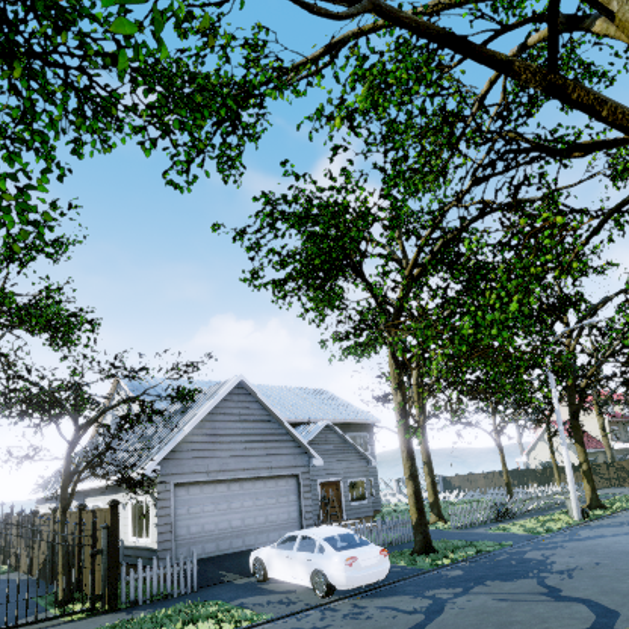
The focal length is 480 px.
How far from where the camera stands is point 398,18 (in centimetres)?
657

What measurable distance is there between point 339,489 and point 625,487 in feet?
92.4

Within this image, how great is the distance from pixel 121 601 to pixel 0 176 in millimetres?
10489

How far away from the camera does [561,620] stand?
7449mm

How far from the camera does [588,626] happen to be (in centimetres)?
703

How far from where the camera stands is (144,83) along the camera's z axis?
7.04 metres

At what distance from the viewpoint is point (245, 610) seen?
10216 millimetres

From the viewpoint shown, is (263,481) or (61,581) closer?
(61,581)

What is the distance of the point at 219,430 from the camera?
16.8 m

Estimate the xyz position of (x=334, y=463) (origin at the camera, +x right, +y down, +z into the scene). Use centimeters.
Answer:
(115, 832, 2574)

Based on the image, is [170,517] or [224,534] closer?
[170,517]

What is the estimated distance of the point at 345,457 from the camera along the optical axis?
2635 cm

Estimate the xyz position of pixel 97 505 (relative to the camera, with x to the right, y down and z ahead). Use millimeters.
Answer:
(-8687, 7810, 19257)

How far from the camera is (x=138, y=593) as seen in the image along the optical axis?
11913 mm

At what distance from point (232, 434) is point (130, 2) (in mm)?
15843

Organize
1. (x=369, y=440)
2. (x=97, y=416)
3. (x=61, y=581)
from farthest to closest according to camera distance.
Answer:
(x=369, y=440), (x=97, y=416), (x=61, y=581)

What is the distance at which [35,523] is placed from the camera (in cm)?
1895

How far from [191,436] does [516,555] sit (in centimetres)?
1107

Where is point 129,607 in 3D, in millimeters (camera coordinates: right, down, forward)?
(-4686, 7467, 11748)

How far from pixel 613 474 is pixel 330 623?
40.5 meters

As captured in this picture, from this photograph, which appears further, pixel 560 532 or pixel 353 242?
pixel 560 532

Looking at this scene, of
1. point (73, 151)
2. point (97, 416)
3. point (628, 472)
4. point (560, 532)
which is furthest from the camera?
point (628, 472)

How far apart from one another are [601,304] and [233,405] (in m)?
20.3
